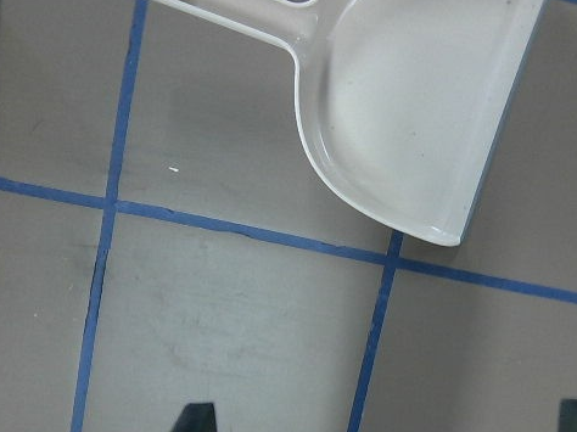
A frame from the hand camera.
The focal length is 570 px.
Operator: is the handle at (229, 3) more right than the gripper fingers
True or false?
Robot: false
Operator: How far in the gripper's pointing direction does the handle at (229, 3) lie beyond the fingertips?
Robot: 330 mm
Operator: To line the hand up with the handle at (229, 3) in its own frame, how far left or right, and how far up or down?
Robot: left 111 mm, up 182 mm
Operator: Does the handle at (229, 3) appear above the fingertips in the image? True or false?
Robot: true
